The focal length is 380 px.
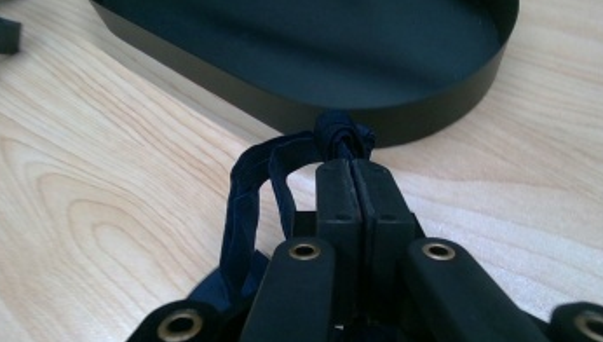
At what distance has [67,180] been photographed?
200 millimetres

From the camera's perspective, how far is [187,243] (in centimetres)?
16.9

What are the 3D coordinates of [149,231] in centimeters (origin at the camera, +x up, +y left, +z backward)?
(-2.8, 6.9, -17.5)

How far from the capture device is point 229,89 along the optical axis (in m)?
0.196

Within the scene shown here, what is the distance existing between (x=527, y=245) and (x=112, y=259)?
0.175 m

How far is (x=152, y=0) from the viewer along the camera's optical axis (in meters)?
0.279

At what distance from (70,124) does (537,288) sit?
0.248 meters

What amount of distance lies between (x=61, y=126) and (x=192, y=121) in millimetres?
80

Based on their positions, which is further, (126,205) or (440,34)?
(440,34)

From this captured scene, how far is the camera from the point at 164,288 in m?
0.159

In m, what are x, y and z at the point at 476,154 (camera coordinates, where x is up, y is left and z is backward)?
(0.008, -0.080, -0.170)

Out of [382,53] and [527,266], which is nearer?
[527,266]

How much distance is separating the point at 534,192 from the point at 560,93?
0.201ft

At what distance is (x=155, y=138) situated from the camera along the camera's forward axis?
207 millimetres

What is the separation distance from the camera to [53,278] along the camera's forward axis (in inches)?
6.69

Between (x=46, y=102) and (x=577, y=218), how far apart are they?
0.948ft

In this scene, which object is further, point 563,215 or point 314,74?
point 314,74

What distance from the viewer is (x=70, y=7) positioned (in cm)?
29.6

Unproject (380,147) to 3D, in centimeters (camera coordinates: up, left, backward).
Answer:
(1.1, -3.8, -17.9)

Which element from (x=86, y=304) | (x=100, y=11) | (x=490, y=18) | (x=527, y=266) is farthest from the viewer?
(x=100, y=11)

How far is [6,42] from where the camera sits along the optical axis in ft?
0.847

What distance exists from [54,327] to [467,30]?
9.75 inches

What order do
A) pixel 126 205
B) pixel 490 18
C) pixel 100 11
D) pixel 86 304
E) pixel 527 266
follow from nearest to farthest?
1. pixel 527 266
2. pixel 86 304
3. pixel 126 205
4. pixel 490 18
5. pixel 100 11
